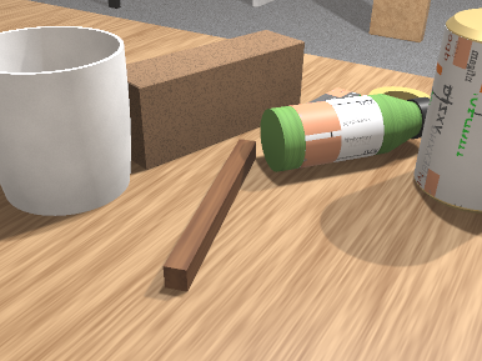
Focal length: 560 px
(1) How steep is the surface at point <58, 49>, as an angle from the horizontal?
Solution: About 90 deg
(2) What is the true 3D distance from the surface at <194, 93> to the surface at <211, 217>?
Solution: About 0.115 m
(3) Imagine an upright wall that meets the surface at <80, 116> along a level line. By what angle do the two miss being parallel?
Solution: About 1 deg
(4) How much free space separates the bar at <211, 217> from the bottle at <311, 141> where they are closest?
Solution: About 0.005 m
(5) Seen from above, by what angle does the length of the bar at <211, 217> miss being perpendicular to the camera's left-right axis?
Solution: About 14 deg
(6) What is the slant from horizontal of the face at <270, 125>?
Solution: About 90 deg
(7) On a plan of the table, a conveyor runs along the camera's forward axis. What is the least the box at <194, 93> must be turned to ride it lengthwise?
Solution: About 47 deg
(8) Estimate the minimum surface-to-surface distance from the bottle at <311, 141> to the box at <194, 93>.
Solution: About 0.035 m
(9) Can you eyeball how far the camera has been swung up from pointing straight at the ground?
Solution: About 60 deg
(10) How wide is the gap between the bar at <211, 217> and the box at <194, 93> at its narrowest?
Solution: About 0.026 m
